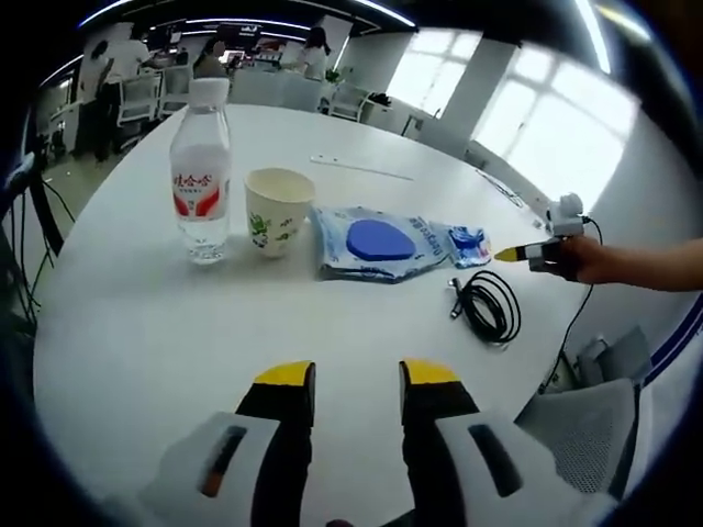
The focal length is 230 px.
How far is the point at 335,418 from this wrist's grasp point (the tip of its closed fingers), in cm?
8.1

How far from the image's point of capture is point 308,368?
0.319 ft

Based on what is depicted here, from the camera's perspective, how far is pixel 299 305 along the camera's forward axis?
0.22 m

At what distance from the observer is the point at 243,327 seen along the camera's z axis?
7.06 inches

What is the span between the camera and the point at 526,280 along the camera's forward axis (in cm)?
46.4

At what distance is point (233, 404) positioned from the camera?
0.430 ft

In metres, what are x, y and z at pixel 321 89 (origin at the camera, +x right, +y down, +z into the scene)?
(-0.190, -0.881, 0.931)

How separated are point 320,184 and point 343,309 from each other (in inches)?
10.06

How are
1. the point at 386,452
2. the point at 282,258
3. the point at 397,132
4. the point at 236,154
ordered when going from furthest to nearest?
1. the point at 397,132
2. the point at 236,154
3. the point at 282,258
4. the point at 386,452

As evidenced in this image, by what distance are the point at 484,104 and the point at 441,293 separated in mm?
3055

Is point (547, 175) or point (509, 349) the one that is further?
point (547, 175)

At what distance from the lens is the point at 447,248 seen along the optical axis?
1.179 ft

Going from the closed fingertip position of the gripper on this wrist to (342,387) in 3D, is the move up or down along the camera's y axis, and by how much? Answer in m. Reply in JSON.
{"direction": "down", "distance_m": 0.055}

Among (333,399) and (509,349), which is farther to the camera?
(509,349)

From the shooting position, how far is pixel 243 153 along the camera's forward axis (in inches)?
15.66

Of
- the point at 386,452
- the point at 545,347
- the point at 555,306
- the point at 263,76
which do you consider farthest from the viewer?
the point at 263,76

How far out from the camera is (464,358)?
0.785ft

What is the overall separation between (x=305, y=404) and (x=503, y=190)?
1738 millimetres

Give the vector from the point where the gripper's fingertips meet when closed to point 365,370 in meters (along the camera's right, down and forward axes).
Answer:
(0.008, 0.047, 0.069)

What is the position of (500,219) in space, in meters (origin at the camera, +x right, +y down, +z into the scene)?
(0.522, -0.160, 0.731)

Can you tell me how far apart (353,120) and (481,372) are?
345.0cm

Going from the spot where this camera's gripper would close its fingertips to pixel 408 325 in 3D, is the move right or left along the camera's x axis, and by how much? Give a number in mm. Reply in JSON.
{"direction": "right", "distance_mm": 58}

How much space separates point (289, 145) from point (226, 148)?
404 mm

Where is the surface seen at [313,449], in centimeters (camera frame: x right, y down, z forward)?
(-3.4, 14.0, 12.9)

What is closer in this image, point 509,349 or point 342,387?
point 342,387

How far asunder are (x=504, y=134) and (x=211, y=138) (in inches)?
119.45

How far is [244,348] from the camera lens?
0.17m
